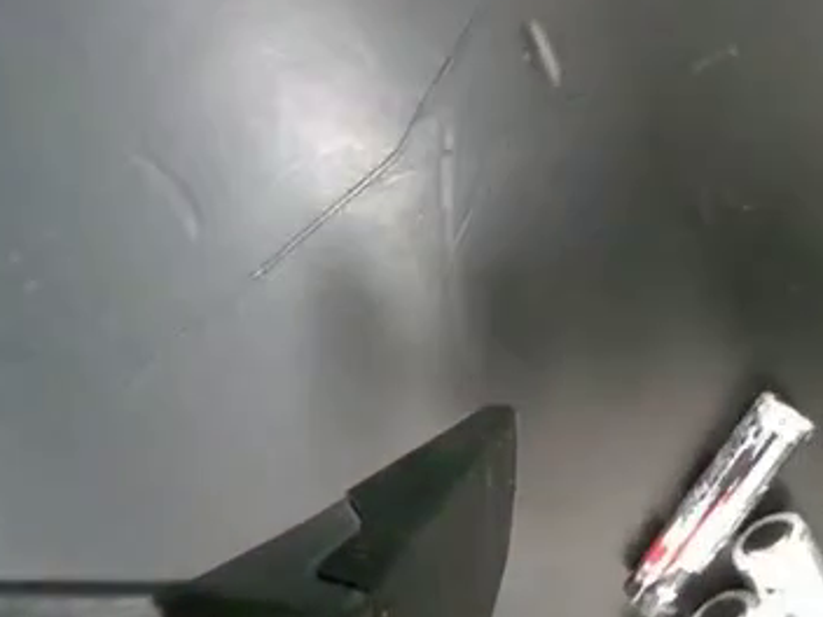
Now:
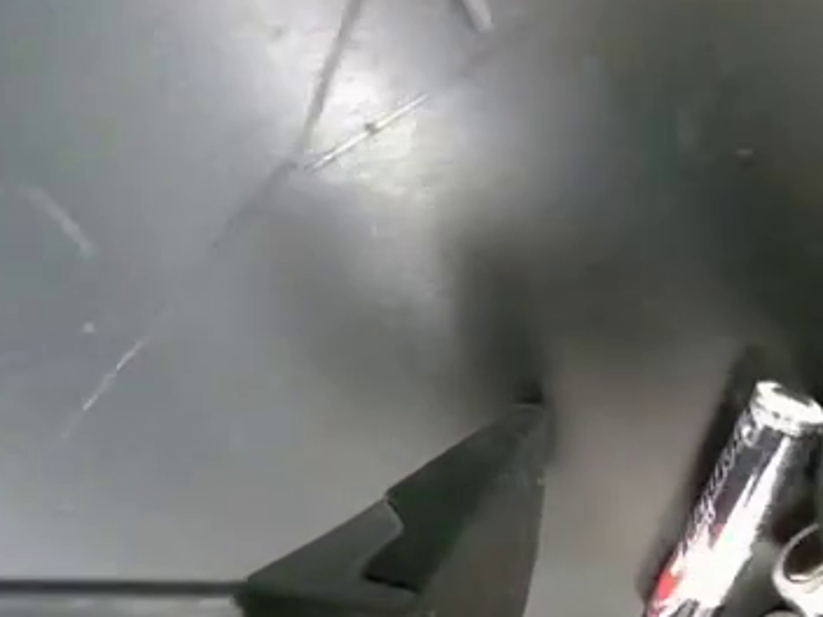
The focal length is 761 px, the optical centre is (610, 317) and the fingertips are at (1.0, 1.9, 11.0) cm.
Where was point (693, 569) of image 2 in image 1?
[680, 541]
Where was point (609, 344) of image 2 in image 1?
[605, 358]
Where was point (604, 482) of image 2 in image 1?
[596, 469]
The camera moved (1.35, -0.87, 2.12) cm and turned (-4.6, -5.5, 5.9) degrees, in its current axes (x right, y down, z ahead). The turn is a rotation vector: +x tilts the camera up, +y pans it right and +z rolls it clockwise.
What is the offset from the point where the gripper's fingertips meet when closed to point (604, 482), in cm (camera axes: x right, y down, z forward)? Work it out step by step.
Same point in image 1: (596, 469)
Lens distortion: small
Corrected for the turn = (596, 469) rotated by (4.6, 5.5, -5.9) degrees = (681, 404)
Disparity in y = 404 - 482 = -78 px
Pixels from centre = 404 - 317 = 87 px
Depth = (focal length × move down - pixels from centre × move ahead) / disparity = (761 × (-0.87) - 87 × 2.12) / (-78) = (-662.07 - 184.44) / (-78) = -846.51 / (-78) = 10.9 cm
Right of the camera = (x - centre x) × depth / focal length = (604 - 610) × 10.9 / 761 = -0.1 cm
Down from the camera = (y - centre y) × depth / focal length = (482 - 317) × 10.9 / 761 = 2.4 cm
From the fingertips = (right, down, depth) - fingertips = (-0.1, 2.4, 10.9) - (1.0, 1.9, 11.0) = (-1.1, 0.5, -0.1) cm
If I closed now, would that point be between the fingertips? yes
